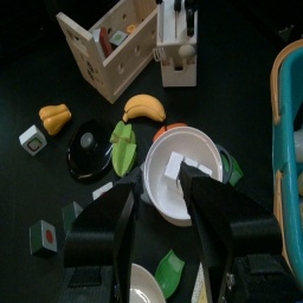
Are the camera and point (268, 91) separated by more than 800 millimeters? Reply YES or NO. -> NO
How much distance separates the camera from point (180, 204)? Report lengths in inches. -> It's 12.4 inches away.
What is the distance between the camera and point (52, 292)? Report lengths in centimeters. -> Approximately 30.2 centimeters.
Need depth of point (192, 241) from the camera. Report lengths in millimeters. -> Roughly 302 millimeters from the viewpoint.
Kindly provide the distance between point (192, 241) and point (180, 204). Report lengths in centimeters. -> That's roughly 4.8 centimeters.
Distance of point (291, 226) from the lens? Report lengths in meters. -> Looks like 0.185 meters.
